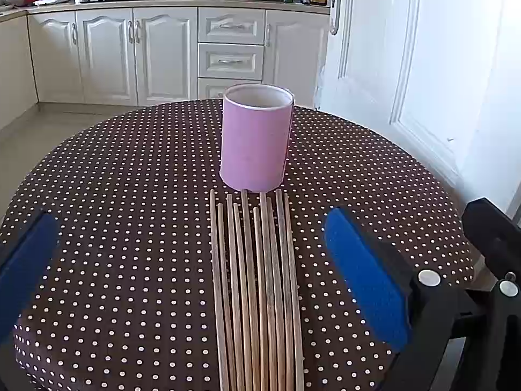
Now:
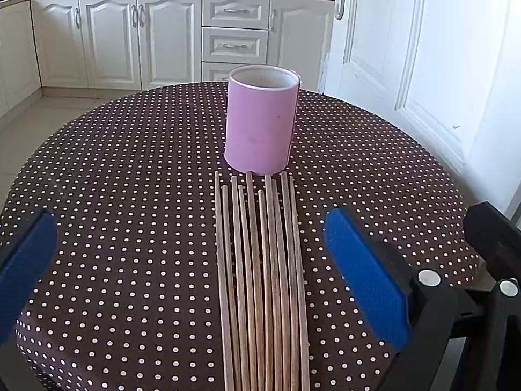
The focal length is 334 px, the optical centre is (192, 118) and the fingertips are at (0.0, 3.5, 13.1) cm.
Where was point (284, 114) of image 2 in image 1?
[278, 132]
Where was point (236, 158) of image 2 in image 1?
[231, 176]
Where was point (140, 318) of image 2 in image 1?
[138, 333]
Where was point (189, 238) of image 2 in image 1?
[185, 256]
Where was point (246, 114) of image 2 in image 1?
[241, 133]
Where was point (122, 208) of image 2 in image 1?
[119, 225]
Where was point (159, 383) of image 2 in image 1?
out of view
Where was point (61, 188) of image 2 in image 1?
[60, 206]
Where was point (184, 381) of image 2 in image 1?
out of view
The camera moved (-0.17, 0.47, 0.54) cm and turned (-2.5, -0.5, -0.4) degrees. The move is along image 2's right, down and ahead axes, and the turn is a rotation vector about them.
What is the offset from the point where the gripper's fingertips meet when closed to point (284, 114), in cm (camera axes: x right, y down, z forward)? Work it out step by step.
In image 1: (278, 132)
Lens distortion: small
Without the rotation = (278, 132) rotated by (2.5, 0.5, 0.4) degrees = (281, 118)
Shift in y = 118 - 114 = 4 px, too small to triangulate
Estimated depth: about 34.5 cm
Right of the camera: about 9.7 cm
Down from the camera: about -0.5 cm
From the fingertips = (right, down, depth) - fingertips = (9.7, -0.5, 34.5) - (0.0, 3.5, 13.1) = (9.7, -4.0, 21.4) cm
Between the fingers? no
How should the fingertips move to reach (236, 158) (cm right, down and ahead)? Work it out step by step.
In image 1: (231, 176)
Lens distortion: small
Without the rotation = (231, 176) rotated by (2.5, 0.5, 0.4) degrees = (233, 161)
Shift in x = 233 - 236 = -3 px, too small to triangulate
Estimated depth: about 38.2 cm
Right of the camera = (x - centre x) * depth / focal length = (236 - 192) * 38.2 / 334 = 5.0 cm
Down from the camera = (y - centre y) * depth / focal length = (158 - 118) * 38.2 / 334 = 4.6 cm
From the fingertips = (right, down, depth) - fingertips = (5.0, 4.6, 38.2) - (0.0, 3.5, 13.1) = (5.0, 1.1, 25.1) cm
Between the fingers? no
